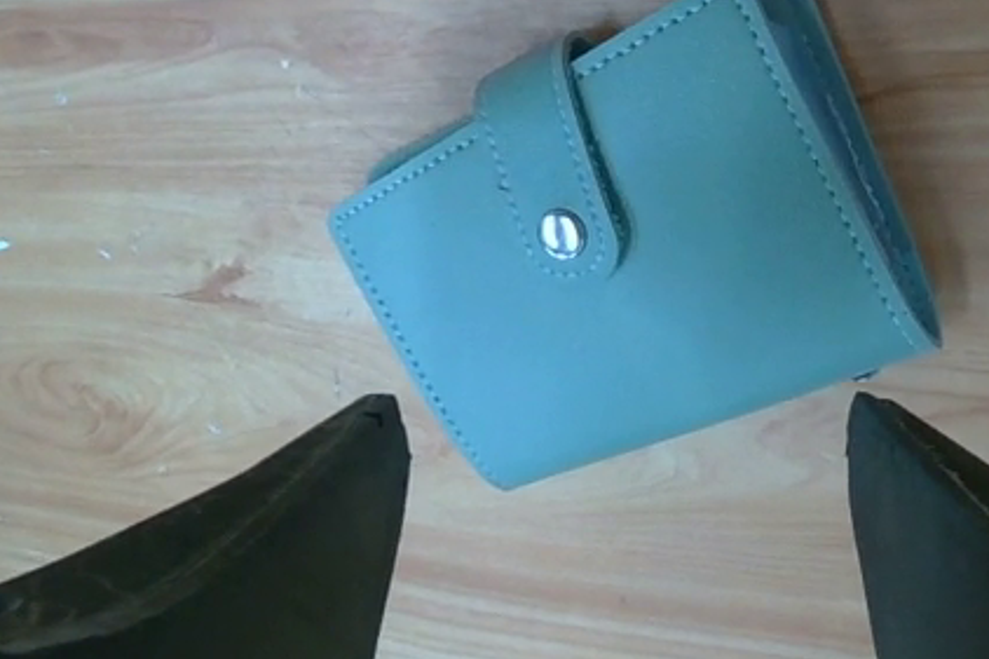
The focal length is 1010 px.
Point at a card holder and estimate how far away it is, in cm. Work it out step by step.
Location: (631, 254)
Edge pixels: (390, 338), (870, 144)
Apparent span = sqrt((870 - 390)^2 + (338 - 144)^2) = 518 px
Physical span: about 10.7 cm
Depth = focal length * physical span / apparent span = 1010 * 10.7 / 518 = 20.9 cm
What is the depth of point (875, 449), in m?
0.13
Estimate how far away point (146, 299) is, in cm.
26.2
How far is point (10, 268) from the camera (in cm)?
27.5
